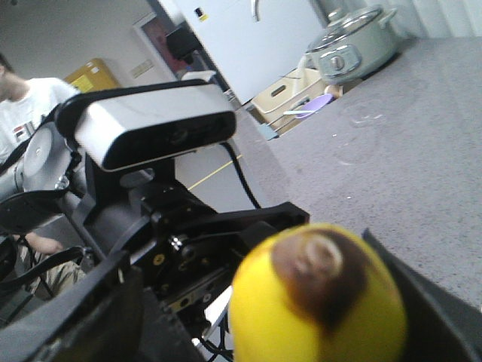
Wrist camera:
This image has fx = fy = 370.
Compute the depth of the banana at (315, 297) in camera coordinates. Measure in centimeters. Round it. 7 centimetres
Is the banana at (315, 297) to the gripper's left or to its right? right
